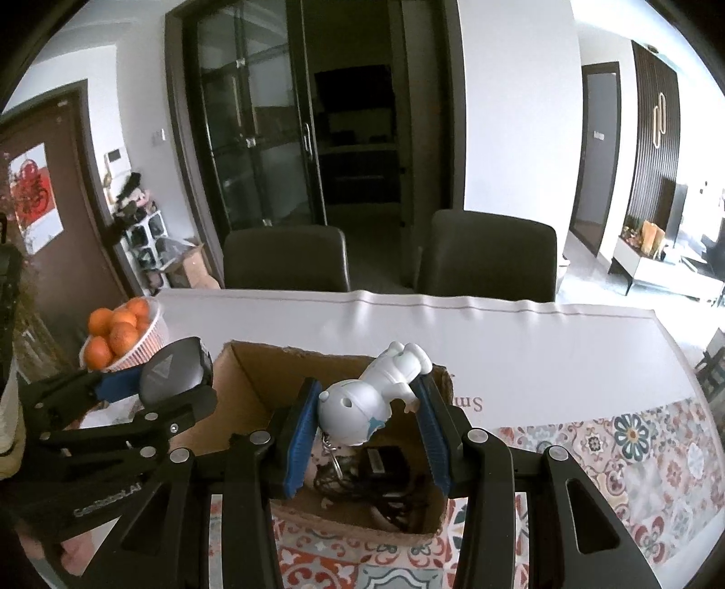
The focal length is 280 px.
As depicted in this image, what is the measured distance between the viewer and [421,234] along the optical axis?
5.165 ft

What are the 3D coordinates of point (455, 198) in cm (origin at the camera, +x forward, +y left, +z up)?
(118.2, -41.1, 52.8)

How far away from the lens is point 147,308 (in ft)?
1.696

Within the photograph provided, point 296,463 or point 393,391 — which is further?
point 393,391

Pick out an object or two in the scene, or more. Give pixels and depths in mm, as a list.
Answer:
- white figurine keychain (362,400): 101 mm

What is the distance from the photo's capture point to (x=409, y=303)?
55.7cm

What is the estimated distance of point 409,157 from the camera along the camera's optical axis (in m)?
1.318

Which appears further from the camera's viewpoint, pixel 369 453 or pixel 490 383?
pixel 490 383

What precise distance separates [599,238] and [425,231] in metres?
2.187

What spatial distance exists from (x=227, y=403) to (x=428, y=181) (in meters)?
1.441

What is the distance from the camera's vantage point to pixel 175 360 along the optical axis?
0.139 metres

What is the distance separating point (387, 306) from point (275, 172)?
1.226m

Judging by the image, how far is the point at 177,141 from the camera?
112.7cm

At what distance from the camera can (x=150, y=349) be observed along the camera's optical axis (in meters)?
0.440

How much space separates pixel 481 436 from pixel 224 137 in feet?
5.802

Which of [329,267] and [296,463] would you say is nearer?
[296,463]

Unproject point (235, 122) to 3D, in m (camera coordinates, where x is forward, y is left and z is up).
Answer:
(1.163, 0.730, 1.058)

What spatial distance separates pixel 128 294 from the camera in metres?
1.516
